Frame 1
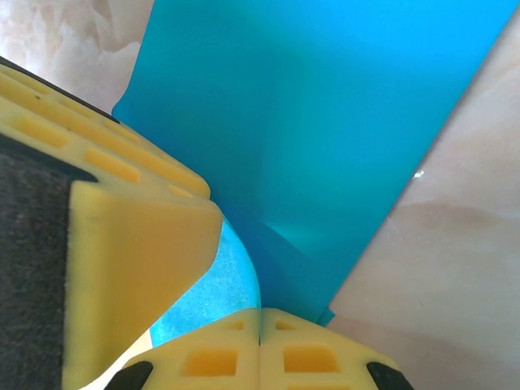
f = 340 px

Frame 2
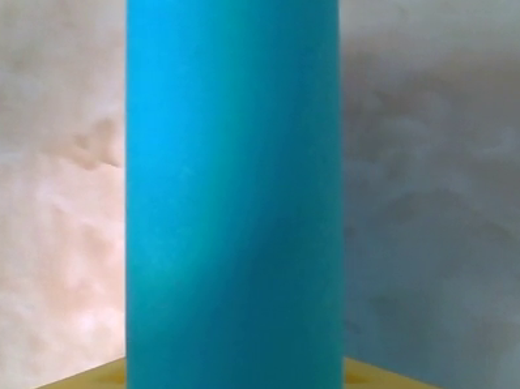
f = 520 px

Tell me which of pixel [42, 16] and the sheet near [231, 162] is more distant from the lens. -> pixel [42, 16]
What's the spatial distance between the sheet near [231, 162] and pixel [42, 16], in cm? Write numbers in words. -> thirty-one centimetres
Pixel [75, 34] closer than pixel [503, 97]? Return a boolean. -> false
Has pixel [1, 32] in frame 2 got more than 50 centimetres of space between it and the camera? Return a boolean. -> false
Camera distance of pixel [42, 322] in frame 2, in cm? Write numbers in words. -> thirty-one centimetres
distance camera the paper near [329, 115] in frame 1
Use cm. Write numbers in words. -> eight centimetres
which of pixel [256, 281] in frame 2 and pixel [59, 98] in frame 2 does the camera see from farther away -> pixel [59, 98] in frame 2
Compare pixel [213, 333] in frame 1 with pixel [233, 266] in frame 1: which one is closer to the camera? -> pixel [213, 333] in frame 1
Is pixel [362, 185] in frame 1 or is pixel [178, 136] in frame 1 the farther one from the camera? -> pixel [178, 136] in frame 1
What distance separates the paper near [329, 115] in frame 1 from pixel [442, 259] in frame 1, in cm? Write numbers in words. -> four centimetres
